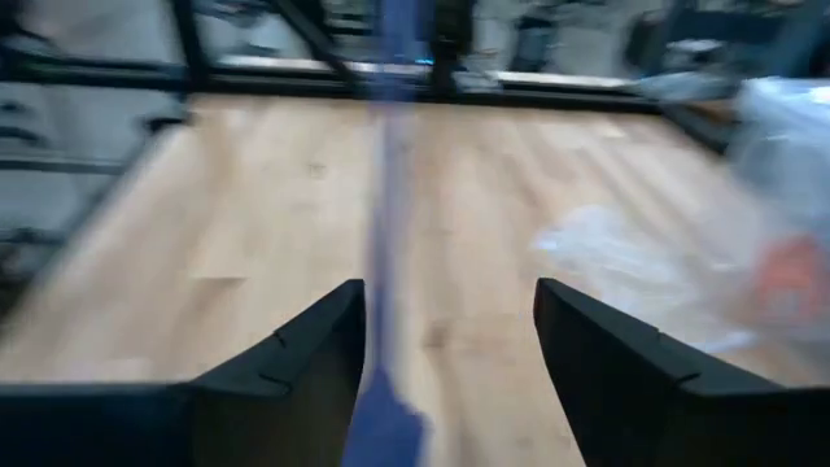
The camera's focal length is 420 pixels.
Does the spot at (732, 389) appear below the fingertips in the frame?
Yes.
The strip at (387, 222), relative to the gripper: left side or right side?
left
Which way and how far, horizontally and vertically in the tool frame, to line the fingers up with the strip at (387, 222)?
Shift 1.4 in left and 3.1 in down.
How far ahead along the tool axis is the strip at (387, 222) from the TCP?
11.1 in along the approach axis.
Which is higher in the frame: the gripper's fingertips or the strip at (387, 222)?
In the frame, the strip at (387, 222) appears higher than the gripper's fingertips.
